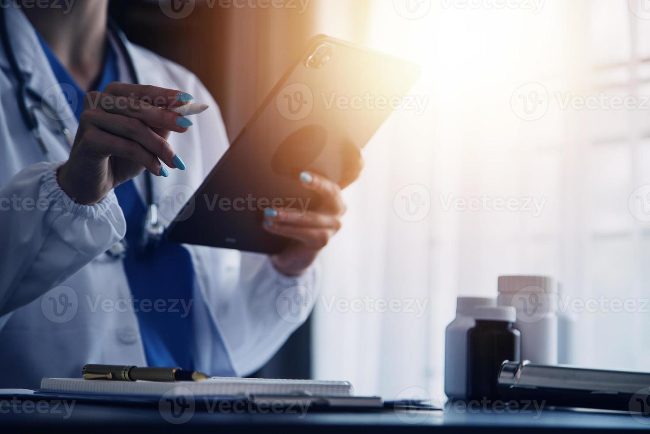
(1) What is the length of the dark brown pill bottle near column 491, row 350 at its widest or tallest, whichever is longer?
Solution: 7.9 cm
(2) Am I right that the dark brown pill bottle near column 491, row 350 is wider than 6 cm?
Solution: No
(3) Need the closer of the white pill bottle near column 460, row 345 and the digital tablet near column 295, row 144 to the camera.
Solution: The white pill bottle
(4) How far is the pen near column 139, row 373 from me, looking through this camera?
Solution: 57.1 cm
(5) Say the depth of the spiral notebook near column 201, row 387.
Solution: 52.1 cm
